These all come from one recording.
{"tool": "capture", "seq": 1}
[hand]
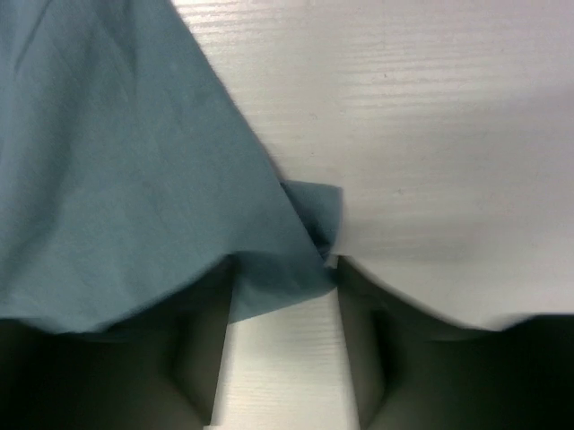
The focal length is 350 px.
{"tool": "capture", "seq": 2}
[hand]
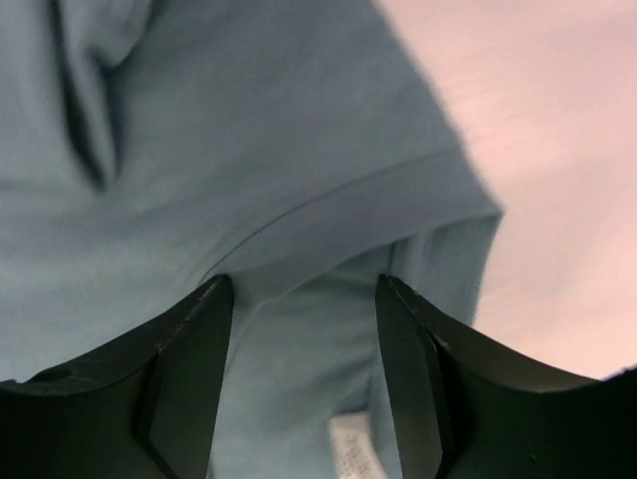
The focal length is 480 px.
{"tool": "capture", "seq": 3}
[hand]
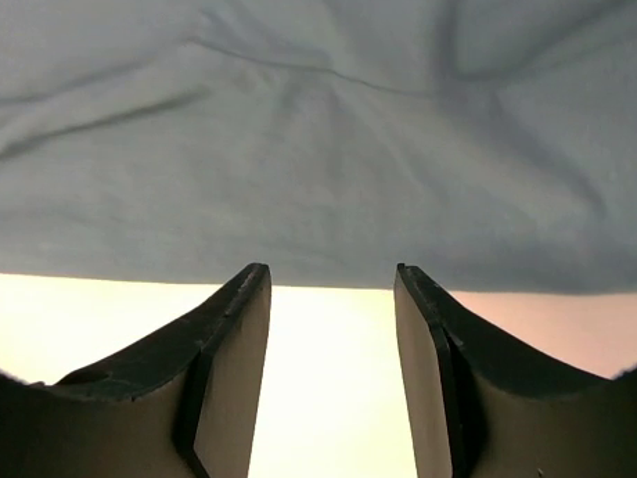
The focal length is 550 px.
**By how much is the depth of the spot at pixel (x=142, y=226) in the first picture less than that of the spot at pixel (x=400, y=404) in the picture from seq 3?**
4.0 in.

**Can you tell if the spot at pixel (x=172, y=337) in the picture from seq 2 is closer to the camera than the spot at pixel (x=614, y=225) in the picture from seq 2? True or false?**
True.

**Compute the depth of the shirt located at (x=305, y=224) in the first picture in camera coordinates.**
6.1 in.

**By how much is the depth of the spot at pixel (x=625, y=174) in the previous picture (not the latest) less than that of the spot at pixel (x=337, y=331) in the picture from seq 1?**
0.9 in.

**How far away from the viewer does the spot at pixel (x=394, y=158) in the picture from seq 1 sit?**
5.6 in.

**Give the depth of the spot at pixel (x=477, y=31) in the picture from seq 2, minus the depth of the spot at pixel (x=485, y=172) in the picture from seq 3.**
-3.3 in.

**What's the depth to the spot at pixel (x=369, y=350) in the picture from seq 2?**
6.5 in.

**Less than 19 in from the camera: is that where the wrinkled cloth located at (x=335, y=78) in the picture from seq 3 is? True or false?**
True.

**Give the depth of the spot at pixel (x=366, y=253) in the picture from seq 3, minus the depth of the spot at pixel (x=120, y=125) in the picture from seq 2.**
4.1 in.

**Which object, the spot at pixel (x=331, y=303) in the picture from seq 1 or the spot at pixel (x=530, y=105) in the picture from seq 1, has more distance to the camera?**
The spot at pixel (x=331, y=303) in the picture from seq 1.

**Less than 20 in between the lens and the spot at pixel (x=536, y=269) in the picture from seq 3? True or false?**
True.

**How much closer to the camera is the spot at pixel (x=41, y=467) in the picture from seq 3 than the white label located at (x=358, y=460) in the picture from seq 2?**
4.7 in.

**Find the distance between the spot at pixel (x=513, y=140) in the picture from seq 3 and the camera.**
8.6 in.

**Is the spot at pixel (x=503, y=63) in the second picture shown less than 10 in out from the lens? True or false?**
True.

